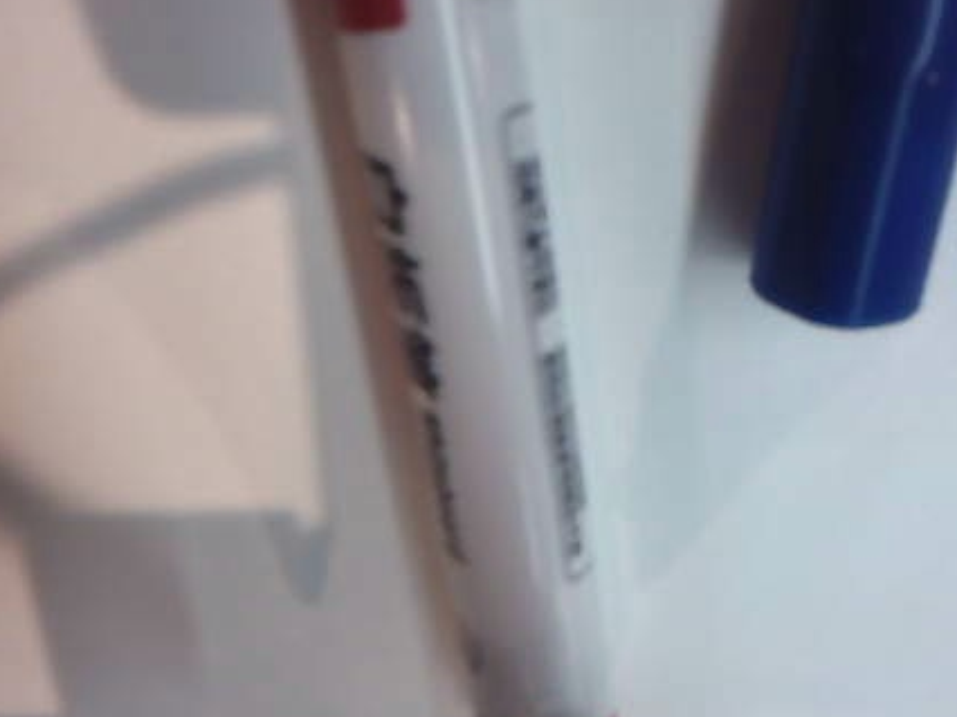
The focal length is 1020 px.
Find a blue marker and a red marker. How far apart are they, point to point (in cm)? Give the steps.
Blue marker: at (881, 100), depth ≈ 8.3 cm
Red marker: at (468, 322), depth ≈ 9.1 cm
Difference in the image plane ≈ 3.8 cm
Depth difference = 9.1 - 8.3 = 0.8 cm
Distance = sqrt(difference in the image plane^2 + depth difference^2) = sqrt(3.8^2 + 0.8^2) = 3.9 cm
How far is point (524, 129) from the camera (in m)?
0.09
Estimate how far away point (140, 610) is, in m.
0.12
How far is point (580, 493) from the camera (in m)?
0.10
